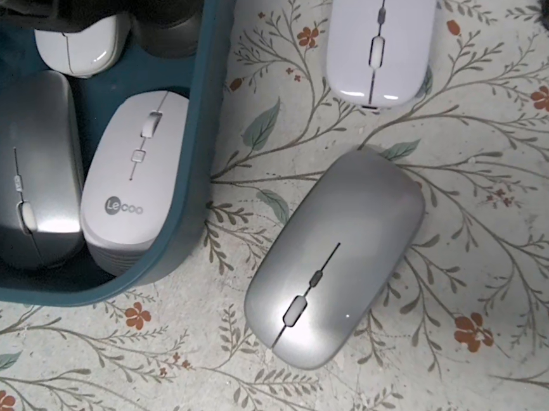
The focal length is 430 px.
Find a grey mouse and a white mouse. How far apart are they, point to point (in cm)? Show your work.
Grey mouse: at (347, 233), depth ≈ 21.0 cm
White mouse: at (132, 173), depth ≈ 21.9 cm
Offset across the image ≈ 11.4 cm
Depth offset = 21.9 - 21.0 = 0.9 cm
Straight-line distance = √(offset across the image² + depth offset²) = √(11.4² + 0.9²) = 11.4 cm
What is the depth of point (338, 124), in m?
0.248
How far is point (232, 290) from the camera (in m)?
0.237
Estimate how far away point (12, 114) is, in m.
0.240
